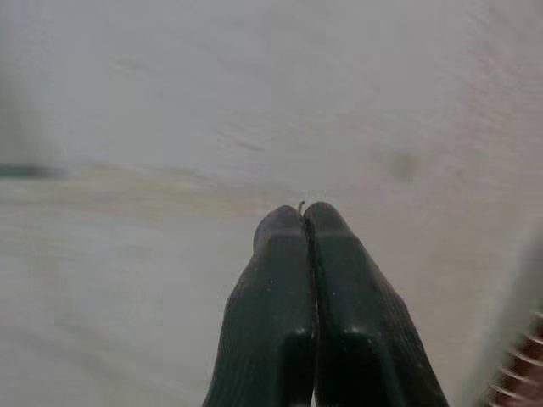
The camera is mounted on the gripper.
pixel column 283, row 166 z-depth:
7.1 in.
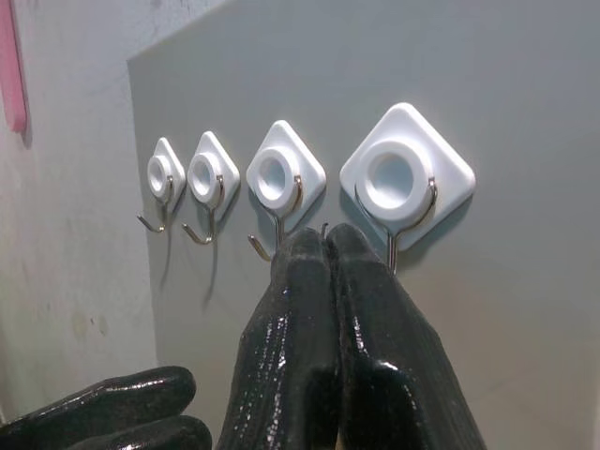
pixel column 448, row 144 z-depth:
5.1 in.
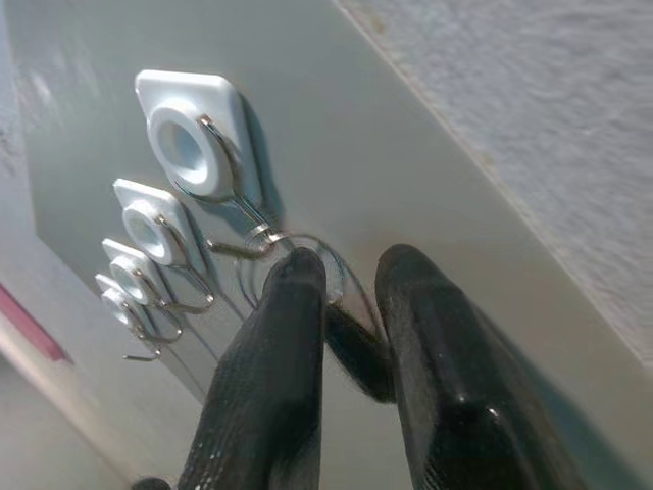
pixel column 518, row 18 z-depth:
2.8 in.
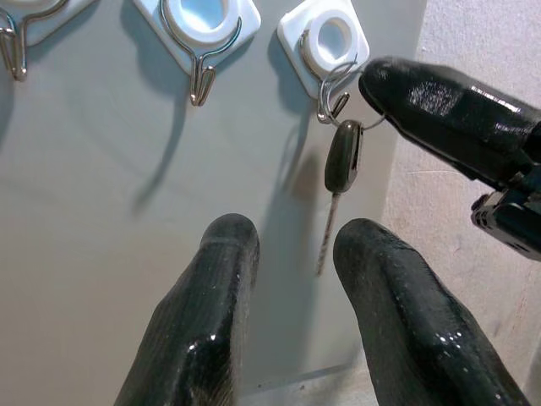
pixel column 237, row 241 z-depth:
3.2 in.
